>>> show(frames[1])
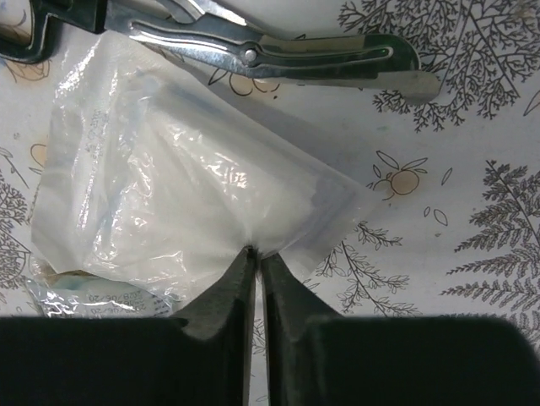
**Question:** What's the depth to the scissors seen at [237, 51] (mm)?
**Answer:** Approx. 109 millimetres

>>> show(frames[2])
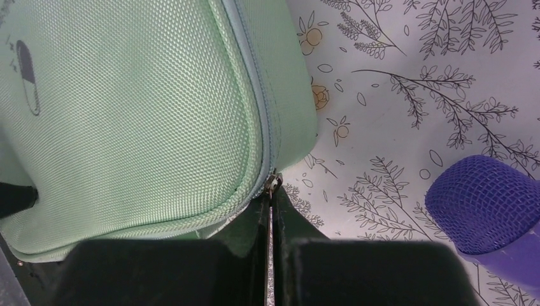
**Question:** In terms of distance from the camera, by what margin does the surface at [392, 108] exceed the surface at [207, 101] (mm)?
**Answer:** Approx. 61 millimetres

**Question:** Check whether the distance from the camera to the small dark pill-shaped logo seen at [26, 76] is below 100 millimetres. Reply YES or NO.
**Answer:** NO

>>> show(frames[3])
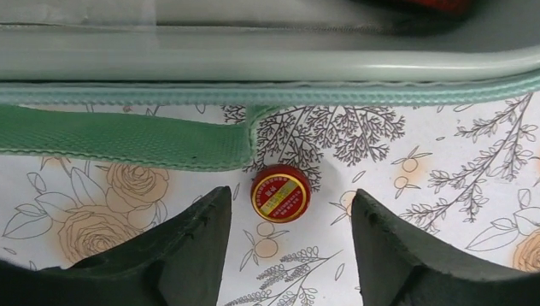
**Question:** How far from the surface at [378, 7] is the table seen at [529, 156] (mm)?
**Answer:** Approx. 98 millimetres

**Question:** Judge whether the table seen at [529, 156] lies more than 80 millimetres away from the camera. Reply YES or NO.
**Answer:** YES

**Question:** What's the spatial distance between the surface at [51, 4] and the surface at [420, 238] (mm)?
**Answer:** Approx. 144 millimetres

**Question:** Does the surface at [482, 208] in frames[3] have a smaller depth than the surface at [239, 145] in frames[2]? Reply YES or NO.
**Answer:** NO

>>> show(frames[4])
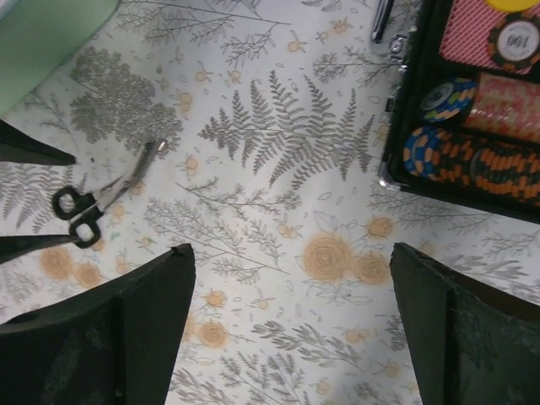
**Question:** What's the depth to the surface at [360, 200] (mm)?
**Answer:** Approx. 316 millimetres

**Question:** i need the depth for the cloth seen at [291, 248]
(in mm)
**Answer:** Approx. 337 millimetres

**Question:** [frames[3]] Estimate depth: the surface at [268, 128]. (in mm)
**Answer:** Approx. 154 millimetres

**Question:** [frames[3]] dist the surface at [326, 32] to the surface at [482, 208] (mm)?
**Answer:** Approx. 111 millimetres

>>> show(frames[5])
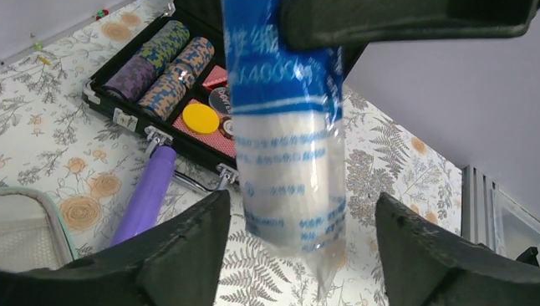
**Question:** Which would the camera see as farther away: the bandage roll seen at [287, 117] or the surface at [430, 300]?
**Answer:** The bandage roll seen at [287, 117]

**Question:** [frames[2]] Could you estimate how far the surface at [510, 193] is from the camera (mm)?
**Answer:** Approx. 117 millimetres

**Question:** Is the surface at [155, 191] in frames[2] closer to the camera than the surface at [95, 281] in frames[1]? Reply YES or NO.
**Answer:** YES

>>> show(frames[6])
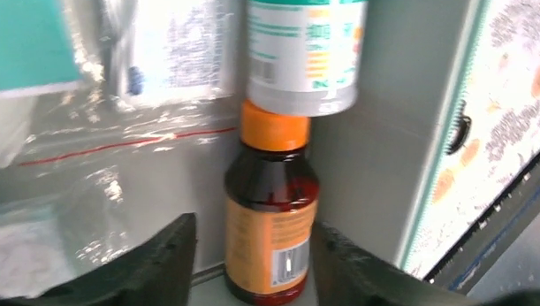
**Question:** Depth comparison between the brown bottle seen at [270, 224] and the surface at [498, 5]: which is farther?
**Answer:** The surface at [498, 5]

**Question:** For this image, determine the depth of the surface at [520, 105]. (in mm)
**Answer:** Approx. 362 millimetres

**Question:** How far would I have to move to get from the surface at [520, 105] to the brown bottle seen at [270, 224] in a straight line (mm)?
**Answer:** Approx. 315 millimetres

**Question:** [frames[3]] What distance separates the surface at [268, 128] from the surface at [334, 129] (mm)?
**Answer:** Approx. 28 millimetres

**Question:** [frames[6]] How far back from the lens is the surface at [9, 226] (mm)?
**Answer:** Approx. 113 millimetres

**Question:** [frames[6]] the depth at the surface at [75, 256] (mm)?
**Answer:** Approx. 155 millimetres

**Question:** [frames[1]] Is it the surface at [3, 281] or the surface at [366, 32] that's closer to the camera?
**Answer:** The surface at [366, 32]

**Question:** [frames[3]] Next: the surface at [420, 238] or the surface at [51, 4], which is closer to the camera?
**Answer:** The surface at [420, 238]

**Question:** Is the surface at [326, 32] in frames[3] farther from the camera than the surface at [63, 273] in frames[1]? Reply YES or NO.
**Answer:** NO

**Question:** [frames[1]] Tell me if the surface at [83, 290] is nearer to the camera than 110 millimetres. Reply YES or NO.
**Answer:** NO

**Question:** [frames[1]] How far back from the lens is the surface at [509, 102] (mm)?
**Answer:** Approx. 113 millimetres

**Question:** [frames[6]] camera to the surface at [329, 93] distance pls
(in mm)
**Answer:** Approx. 144 millimetres

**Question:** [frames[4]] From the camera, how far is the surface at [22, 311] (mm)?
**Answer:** Approx. 423 millimetres

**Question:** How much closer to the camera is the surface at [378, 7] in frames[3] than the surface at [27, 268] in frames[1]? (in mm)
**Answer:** 51 millimetres

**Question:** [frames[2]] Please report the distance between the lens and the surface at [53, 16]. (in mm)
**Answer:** Approx. 125 millimetres

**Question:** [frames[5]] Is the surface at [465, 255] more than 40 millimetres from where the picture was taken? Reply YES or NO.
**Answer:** YES

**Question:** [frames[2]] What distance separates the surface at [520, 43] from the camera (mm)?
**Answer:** Approx. 136 millimetres

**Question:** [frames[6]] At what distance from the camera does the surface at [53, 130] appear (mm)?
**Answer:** Approx. 122 millimetres

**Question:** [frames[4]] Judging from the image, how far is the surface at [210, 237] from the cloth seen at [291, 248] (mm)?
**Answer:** Approx. 80 millimetres

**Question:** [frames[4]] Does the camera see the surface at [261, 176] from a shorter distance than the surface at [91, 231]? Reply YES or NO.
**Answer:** YES

